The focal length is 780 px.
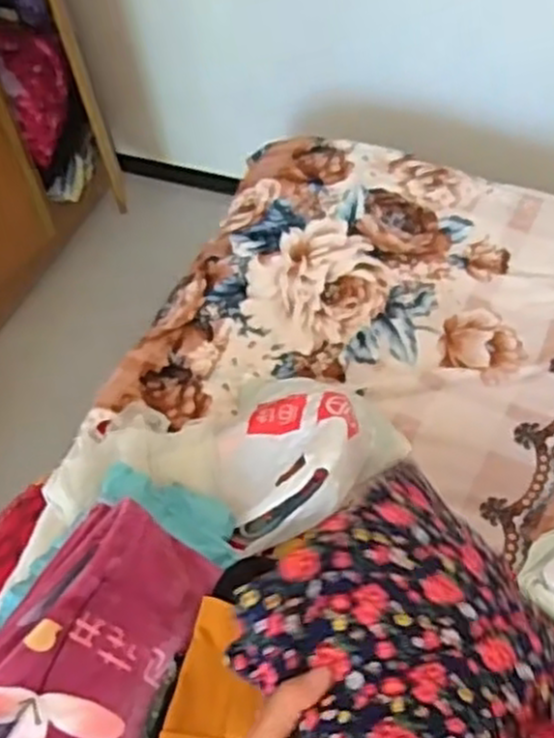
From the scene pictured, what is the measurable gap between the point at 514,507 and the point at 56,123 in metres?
1.397

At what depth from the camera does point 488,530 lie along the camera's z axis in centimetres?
107.2

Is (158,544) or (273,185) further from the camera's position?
(273,185)

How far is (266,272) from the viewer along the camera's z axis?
136.1 centimetres

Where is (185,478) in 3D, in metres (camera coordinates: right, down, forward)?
(-0.116, 0.141, 0.987)

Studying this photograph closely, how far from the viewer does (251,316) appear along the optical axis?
4.273 feet

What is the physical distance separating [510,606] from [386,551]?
0.092m

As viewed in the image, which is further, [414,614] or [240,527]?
[240,527]

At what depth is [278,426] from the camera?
1.014 metres

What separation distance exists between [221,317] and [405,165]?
19.86 inches

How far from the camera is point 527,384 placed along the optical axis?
1.208 m

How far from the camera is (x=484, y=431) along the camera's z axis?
1.164 meters

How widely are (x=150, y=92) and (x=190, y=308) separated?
38.66 inches

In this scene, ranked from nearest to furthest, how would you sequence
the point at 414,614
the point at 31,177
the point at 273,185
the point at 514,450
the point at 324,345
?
the point at 414,614
the point at 514,450
the point at 324,345
the point at 273,185
the point at 31,177

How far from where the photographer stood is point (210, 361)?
125.6 cm

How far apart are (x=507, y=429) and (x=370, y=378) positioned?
8.86 inches

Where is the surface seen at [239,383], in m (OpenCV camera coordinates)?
(-0.058, 0.026, 1.230)

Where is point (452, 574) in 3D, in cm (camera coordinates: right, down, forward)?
(11.6, 13.5, 49.3)

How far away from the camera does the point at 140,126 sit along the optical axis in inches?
84.09

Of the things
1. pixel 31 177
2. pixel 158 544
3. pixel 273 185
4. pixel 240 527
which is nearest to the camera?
pixel 158 544

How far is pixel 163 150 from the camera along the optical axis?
7.146 feet

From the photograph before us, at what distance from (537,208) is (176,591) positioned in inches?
39.10

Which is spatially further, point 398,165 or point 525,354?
point 398,165
